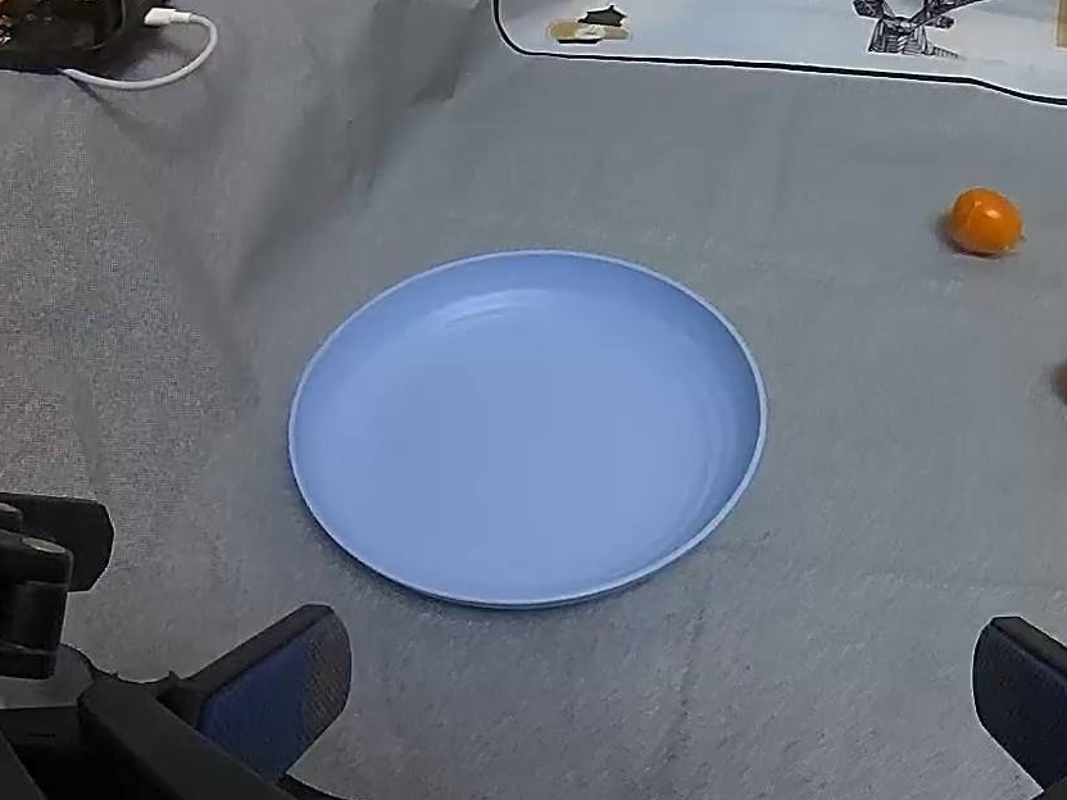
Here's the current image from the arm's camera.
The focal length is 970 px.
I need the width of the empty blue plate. 197 millimeters.
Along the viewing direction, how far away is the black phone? 363 millimeters.
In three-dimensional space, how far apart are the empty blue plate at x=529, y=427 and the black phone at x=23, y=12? 325 millimeters.
